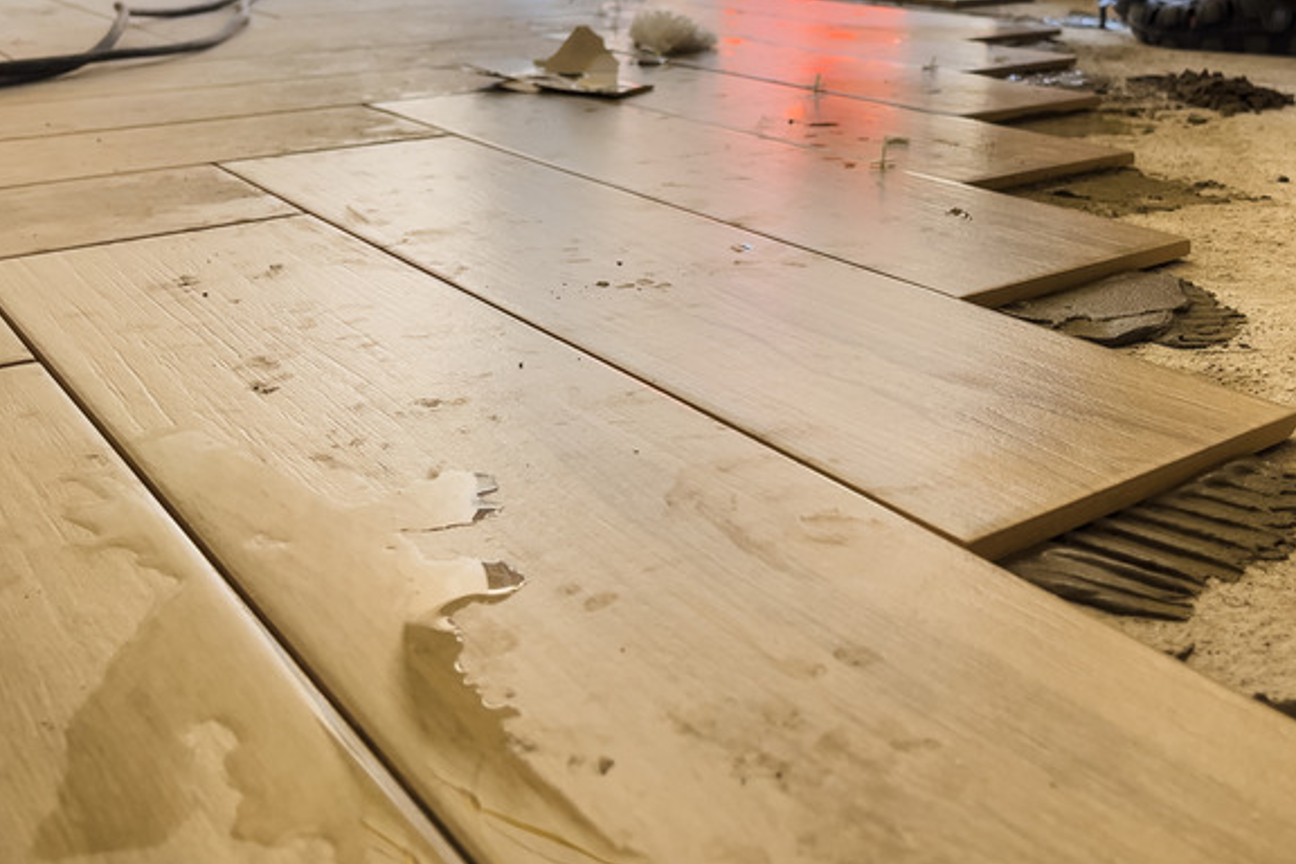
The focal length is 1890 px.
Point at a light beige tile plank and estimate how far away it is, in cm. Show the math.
Location: (808, 354)
Endpoints: (232, 165), (1267, 444)
Apparent size = √((1267 - 232)² + (444 - 165)²) = 1072 px
Physical size ≈ 51.5 cm
Depth = focal length × physical size / apparent size = 1890 × 51.5 / 1072 = 90.8 cm
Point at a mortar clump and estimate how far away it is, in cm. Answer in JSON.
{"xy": [1218, 91], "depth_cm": 159.5}
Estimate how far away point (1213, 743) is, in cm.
63.1
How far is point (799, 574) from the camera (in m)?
0.716
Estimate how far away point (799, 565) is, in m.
0.722
